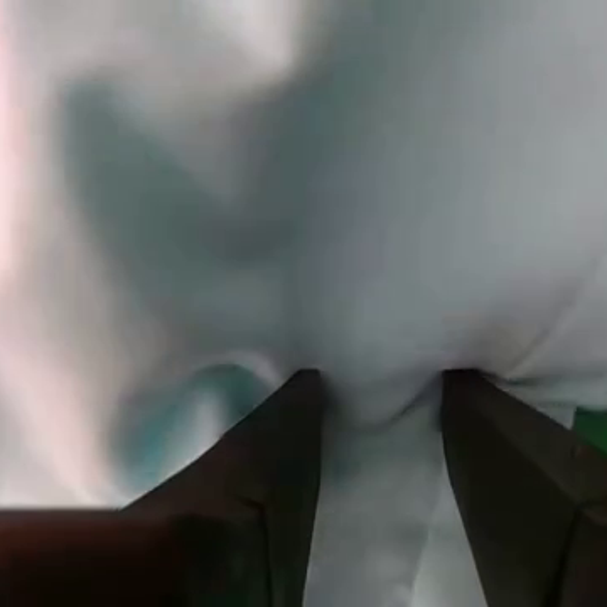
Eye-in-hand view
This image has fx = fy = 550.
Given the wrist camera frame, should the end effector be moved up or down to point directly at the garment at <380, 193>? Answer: Head up to aim at the garment at <380, 193>.
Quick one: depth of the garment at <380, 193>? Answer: Roughly 9.8 cm.
